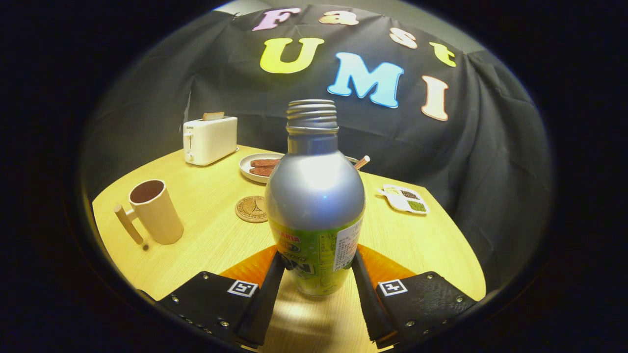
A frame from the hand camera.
Seen from the camera, the white toaster at (210, 139) lies further off than the silver bottle at (314, 196) by about 35.3 cm.
Seen from the camera, the round cork coaster at (251, 209) lies further off than the wooden table at (206, 245) by about 10.8 cm.
Seen from the camera, the small white dish at (406, 199) lies further off than the surface at (188, 217) by about 18.4 cm.
Seen from the camera, the surface at (214, 82) lies further off than the surface at (196, 216) by about 35.9 cm.
